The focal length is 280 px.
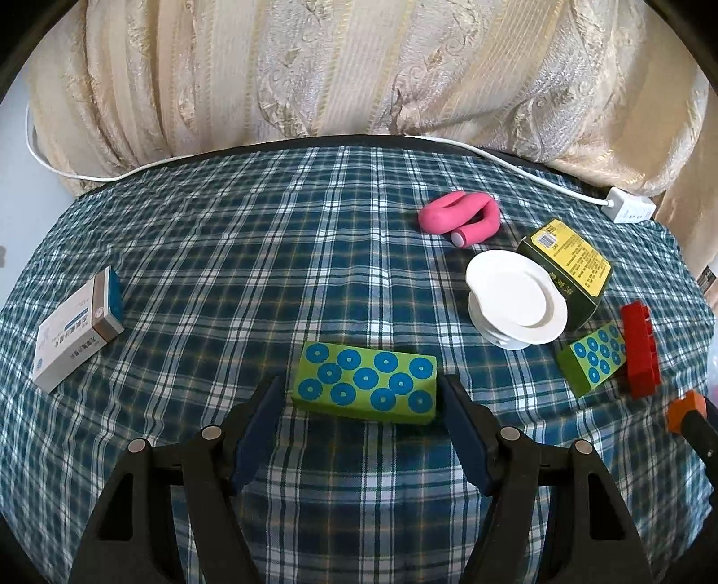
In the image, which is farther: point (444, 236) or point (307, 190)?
point (307, 190)

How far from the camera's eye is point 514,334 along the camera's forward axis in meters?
0.117

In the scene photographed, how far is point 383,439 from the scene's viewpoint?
10.7cm

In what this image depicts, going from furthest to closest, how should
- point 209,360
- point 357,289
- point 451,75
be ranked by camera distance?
point 451,75, point 357,289, point 209,360

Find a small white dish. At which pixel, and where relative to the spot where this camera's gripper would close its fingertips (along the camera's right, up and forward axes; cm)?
(516, 299), offset (8.6, 3.7, 0.4)

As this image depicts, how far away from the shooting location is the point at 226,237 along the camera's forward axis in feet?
0.623

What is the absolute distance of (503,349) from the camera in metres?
0.136

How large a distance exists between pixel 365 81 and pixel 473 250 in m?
0.248

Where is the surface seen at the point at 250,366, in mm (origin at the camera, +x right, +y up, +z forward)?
(-55, -31, 128)

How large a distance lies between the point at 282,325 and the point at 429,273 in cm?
9.3

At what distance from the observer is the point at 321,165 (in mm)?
264

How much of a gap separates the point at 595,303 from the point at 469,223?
0.111 m

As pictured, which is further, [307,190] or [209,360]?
[307,190]

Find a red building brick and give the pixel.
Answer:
(642, 348)

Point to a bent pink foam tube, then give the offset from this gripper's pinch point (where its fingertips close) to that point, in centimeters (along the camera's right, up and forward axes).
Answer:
(460,218), offset (7.0, 9.5, 4.7)

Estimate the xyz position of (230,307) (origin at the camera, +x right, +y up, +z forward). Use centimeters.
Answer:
(-7.7, -0.2, 15.1)

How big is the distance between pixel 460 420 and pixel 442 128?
0.353m

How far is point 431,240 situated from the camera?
188 mm

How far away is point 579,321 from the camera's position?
13.5 centimetres

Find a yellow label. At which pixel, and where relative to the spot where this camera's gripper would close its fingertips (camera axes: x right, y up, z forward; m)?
(568,265), offset (0.131, 0.059, 0.006)

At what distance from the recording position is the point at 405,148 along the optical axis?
300mm
